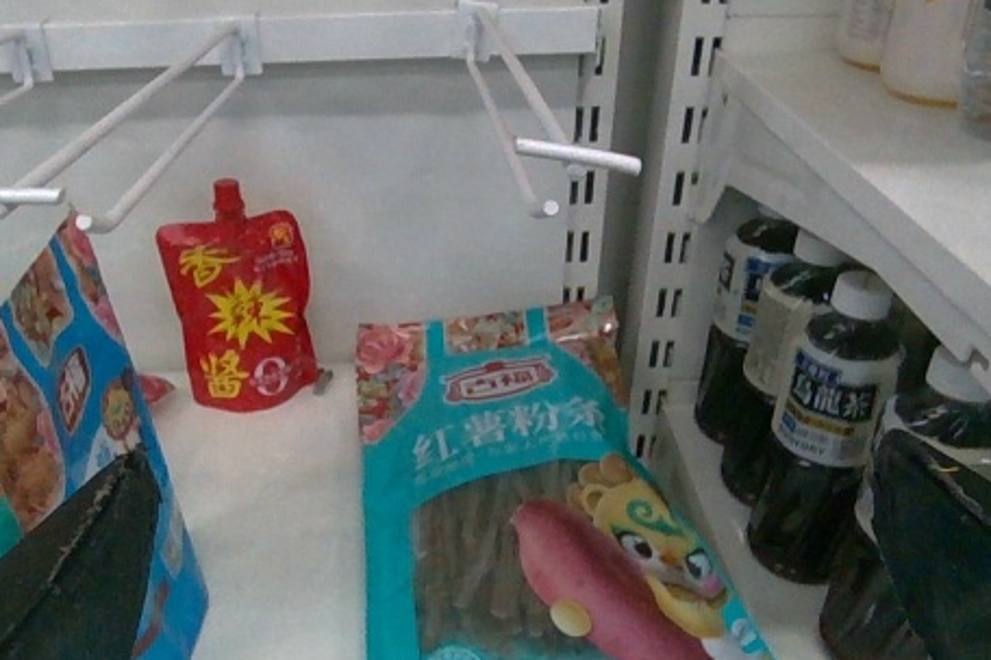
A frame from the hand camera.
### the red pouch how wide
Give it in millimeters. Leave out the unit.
95

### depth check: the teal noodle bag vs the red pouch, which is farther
red pouch

